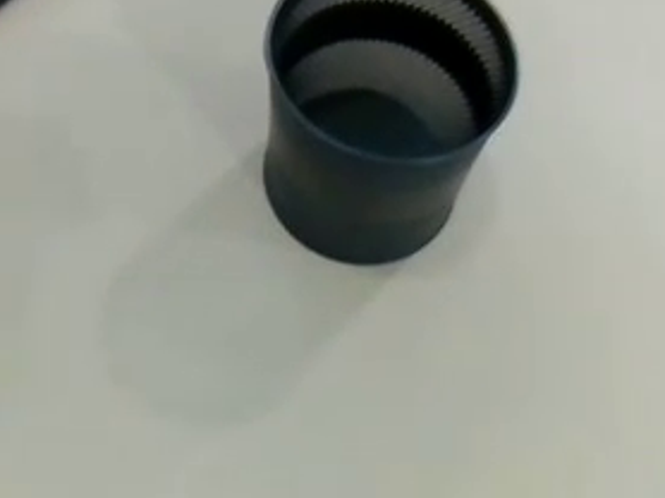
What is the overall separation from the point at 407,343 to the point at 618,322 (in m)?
0.095

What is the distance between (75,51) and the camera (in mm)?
385

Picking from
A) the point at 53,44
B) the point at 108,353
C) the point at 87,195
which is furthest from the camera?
the point at 53,44

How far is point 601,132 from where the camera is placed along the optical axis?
0.394m

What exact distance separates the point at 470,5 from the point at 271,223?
125 mm

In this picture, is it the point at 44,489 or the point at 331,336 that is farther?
the point at 331,336

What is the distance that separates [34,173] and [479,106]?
18.9 centimetres

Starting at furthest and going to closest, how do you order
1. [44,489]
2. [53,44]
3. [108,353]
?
[53,44], [108,353], [44,489]

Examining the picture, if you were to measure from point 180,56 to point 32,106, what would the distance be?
71 millimetres

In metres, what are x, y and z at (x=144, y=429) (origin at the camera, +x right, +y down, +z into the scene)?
(-0.073, 0.070, 0.329)

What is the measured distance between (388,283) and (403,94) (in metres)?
0.081

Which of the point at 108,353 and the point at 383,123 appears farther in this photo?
the point at 383,123

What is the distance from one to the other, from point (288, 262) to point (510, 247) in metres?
0.095

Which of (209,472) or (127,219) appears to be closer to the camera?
(209,472)

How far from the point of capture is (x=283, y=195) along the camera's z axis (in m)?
0.344

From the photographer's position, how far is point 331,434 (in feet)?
1.101

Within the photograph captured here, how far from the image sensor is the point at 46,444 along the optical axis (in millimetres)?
323

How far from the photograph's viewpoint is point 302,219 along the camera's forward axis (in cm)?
33.9

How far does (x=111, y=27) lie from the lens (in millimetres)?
391

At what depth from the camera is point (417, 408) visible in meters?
0.342

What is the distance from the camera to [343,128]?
0.371 metres

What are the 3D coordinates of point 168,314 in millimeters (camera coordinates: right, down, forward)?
(-66, 26, 346)

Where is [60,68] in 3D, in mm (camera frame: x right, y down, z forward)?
(-121, -85, 381)
